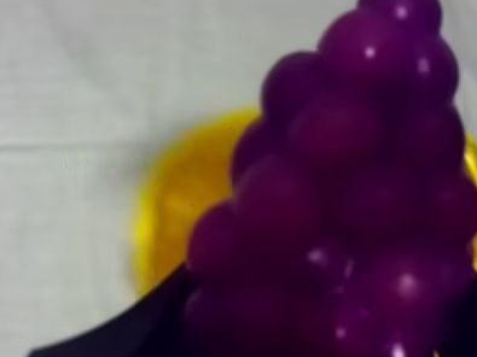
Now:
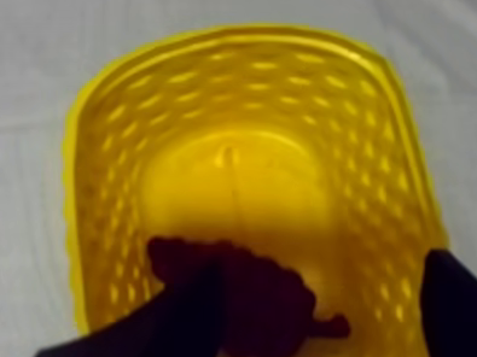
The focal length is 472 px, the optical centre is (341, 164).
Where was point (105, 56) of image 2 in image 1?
[165, 73]
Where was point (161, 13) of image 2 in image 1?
[227, 28]
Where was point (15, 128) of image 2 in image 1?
[64, 146]
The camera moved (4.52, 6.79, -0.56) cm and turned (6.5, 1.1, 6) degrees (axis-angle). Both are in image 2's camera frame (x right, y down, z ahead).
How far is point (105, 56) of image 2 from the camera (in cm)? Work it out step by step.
Same point in image 1: (165, 73)
Lens distortion: too large to triangulate
Estimated depth ≈ 32.2 cm
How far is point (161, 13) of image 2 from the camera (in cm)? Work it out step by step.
Same point in image 1: (227, 28)
Lens distortion: too large to triangulate
Estimated depth ≈ 34.3 cm
